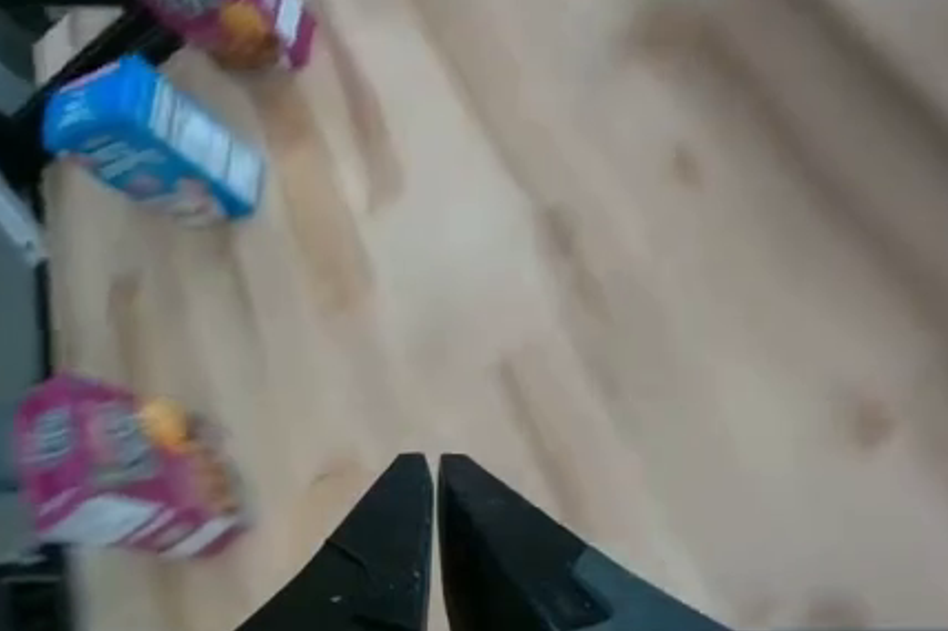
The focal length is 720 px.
<question>What's the depth of the small blue cardboard cereal box in this frame (m)? Use a full sentence.</question>
<answer>The distance from the camera to the small blue cardboard cereal box is 0.42 metres.</answer>
<question>wondering how long the small blue cardboard cereal box is
Use m. Use a full sentence.</question>
<answer>Based on the photo, the length of the small blue cardboard cereal box is estimated at 0.13 metres.</answer>
